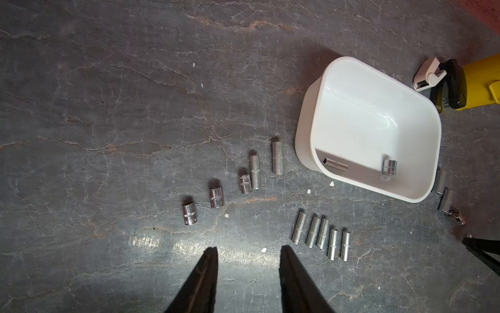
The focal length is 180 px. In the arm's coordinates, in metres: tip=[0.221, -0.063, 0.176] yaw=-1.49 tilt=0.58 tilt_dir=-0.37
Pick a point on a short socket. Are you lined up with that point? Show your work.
Short socket: pixel (216, 191)
Spot straight below the gripper: (217, 200)
Gap right in the image ≈ -0.002 m
Gap up in the image ≈ 0.010 m
Image right, in the arm's axes = (cos(yaw), sin(yaw)) = (cos(-1.49), sin(-1.49)) = (0.081, -0.997)
Image up, in the arm's axes = (-sin(yaw), cos(yaw)) = (0.997, 0.081)
Move = gap right * image right + gap up * image up = -0.002 * (0.081, -0.997) + 0.010 * (0.997, 0.081) = (0.010, 0.003) m
Target = tip + move = (0.221, -0.063) + (0.010, 0.003) = (0.231, -0.060) m
Distance to move = sqrt(0.010^2 + 0.003^2) = 0.010 m
Lined up (within 0.02 m)? 0.010 < 0.02, so yes
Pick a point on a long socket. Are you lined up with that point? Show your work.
Long socket: pixel (299, 225)
Spot straight below the gripper: (217, 200)
Gap right in the image ≈ 0.133 m
Gap up in the image ≈ -0.048 m
Image right, in the arm's axes = (cos(yaw), sin(yaw)) = (cos(-1.49), sin(-1.49)) = (0.081, -0.997)
Image up, in the arm's axes = (-sin(yaw), cos(yaw)) = (0.997, 0.081)
Move = gap right * image right + gap up * image up = 0.133 * (0.081, -0.997) + (-0.048) * (0.997, 0.081) = (-0.037, -0.136) m
Target = tip + move = (0.221, -0.063) + (-0.037, -0.136) = (0.184, -0.199) m
Distance to move = sqrt((-0.037)^2 + (-0.136)^2) = 0.141 m
Lined up (within 0.02 m)? 0.141 >= 0.02, so no
